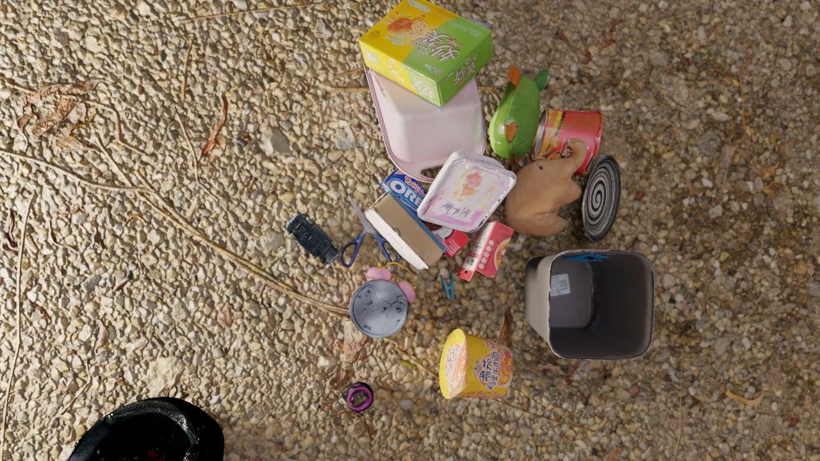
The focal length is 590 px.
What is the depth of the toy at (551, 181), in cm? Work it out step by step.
Edge pixels: (573, 139), (531, 235)
Actual span ≈ 20.7 cm
Span in the image = √((573 - 531)² + (235 - 139)²) = 105 px
Distance = focal length × actual span / span in the image = 590 × 20.7 / 105 = 116.3 cm
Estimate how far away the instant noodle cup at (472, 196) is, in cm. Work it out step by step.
Edge pixels: (491, 157), (443, 226)
Actual span ≈ 15.9 cm
Span in the image = √((491 - 443)² + (226 - 157)²) = 84 px
Distance = focal length × actual span / span in the image = 590 × 15.9 / 84 = 111.7 cm
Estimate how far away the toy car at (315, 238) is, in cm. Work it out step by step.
Edge pixels: (291, 218), (334, 259)
Actual span ≈ 12.0 cm
Span in the image = √((334 - 291)² + (259 - 218)²) = 59 px
Distance = focal length × actual span / span in the image = 590 × 12.0 / 59 = 120.0 cm
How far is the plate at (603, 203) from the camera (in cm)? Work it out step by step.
Edge pixels: (608, 155), (593, 241)
Actual span ≈ 17.8 cm
Span in the image = √((608 - 593)² + (241 - 155)²) = 87 px
Distance = focal length × actual span / span in the image = 590 × 17.8 / 87 = 120.7 cm
